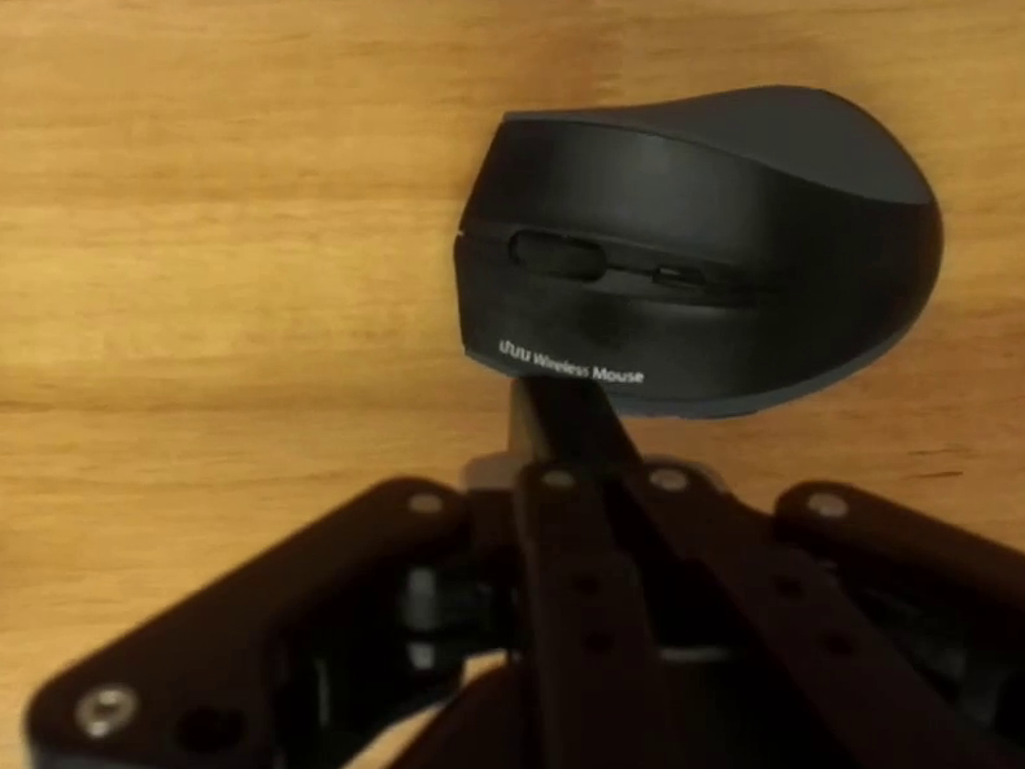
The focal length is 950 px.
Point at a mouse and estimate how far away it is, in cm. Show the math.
Location: (698, 250)
Edge pixels: (456, 282), (940, 231)
Span in the image = √((940 - 456)² + (282 - 231)²) = 487 px
Real span ≈ 9.7 cm
Distance from the camera = focal length × real span / span in the image = 950 × 9.7 / 487 = 18.9 cm
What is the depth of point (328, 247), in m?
0.215
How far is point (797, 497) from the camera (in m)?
0.123
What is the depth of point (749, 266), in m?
0.179
